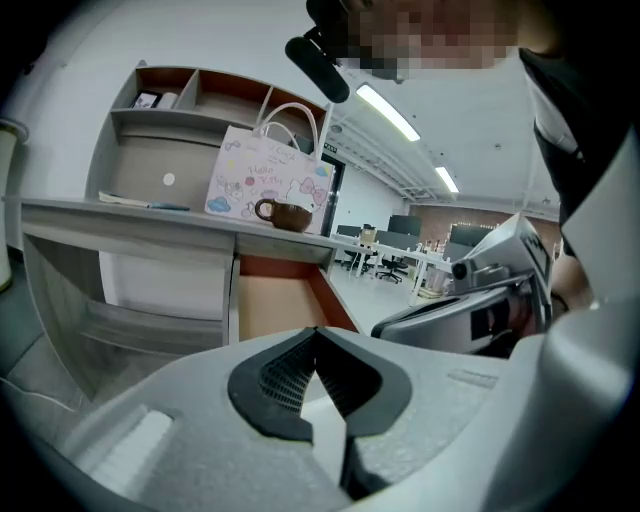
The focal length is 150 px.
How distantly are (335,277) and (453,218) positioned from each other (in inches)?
169.40

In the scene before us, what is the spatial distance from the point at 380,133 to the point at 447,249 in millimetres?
2469

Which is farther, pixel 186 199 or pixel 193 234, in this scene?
pixel 186 199

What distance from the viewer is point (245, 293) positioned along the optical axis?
284 millimetres

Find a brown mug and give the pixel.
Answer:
[285, 214]

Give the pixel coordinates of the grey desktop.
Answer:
(129, 216)

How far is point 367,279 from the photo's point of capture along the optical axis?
10.390 feet

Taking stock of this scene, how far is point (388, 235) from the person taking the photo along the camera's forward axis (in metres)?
2.489

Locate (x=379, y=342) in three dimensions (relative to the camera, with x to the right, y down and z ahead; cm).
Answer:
(3.7, 5.2, 8.1)

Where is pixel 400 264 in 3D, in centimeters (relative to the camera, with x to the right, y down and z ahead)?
(196.8, 18.9, 334.6)

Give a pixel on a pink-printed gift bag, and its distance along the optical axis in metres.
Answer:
(268, 180), 0.394 metres

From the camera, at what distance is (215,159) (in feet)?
1.583

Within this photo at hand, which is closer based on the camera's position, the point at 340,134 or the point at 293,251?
the point at 293,251

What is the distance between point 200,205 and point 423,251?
2603 mm

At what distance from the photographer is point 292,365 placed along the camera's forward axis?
0.076 m

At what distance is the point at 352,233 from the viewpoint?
3.284 m

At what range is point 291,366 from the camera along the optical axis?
75 millimetres

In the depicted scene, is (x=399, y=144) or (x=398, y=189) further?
(x=398, y=189)

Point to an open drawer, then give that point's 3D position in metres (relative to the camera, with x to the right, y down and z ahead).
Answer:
(274, 304), at (-0.089, 0.097, 0.291)

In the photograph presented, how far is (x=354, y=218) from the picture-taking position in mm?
4112

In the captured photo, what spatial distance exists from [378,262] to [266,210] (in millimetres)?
3400
